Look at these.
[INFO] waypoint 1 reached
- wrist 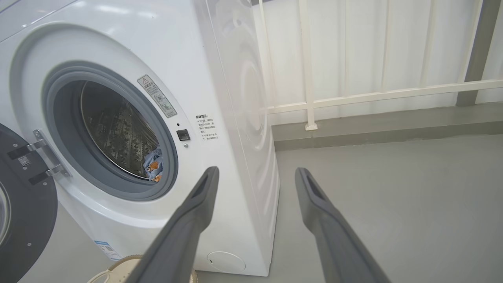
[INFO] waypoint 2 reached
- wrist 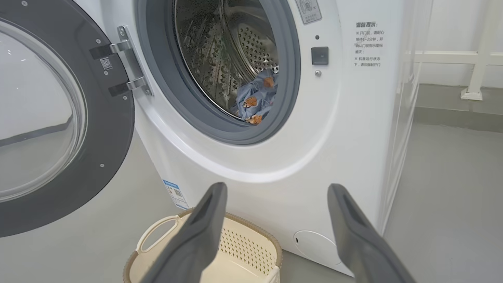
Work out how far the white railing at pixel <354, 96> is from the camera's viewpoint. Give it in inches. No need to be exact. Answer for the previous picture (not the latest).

approximately 44 inches

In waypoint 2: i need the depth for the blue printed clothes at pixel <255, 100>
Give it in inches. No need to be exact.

approximately 22 inches

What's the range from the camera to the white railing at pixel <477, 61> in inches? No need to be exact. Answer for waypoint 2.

approximately 37 inches

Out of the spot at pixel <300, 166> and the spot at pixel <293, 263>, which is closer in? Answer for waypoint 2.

the spot at pixel <300, 166>

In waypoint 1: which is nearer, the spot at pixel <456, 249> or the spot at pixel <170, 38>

the spot at pixel <170, 38>

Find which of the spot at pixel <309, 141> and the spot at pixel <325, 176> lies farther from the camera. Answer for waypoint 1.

the spot at pixel <309, 141>

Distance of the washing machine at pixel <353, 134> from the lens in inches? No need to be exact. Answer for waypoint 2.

approximately 13 inches

